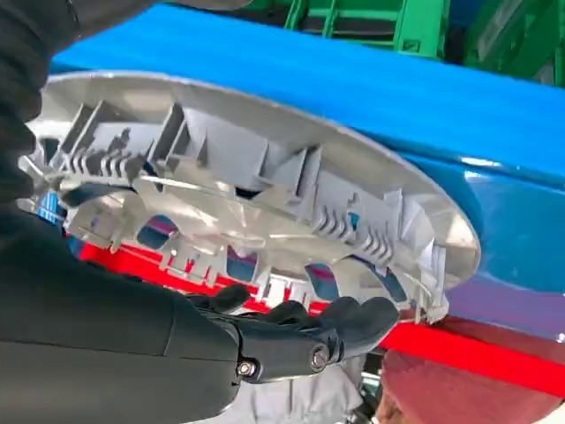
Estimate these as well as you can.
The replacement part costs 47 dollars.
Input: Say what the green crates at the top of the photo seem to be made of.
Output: Plastic
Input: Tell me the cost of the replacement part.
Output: The replacement part costs 47 dollars.
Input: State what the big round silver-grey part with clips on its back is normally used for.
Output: Covering a vehicle's wheel
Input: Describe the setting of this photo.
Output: An industrial workspace with plastic crates
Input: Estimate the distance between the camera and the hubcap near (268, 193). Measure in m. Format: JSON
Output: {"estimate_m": 0.196}
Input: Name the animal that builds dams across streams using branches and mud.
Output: The beaver builds dams across streams using branches and mud.
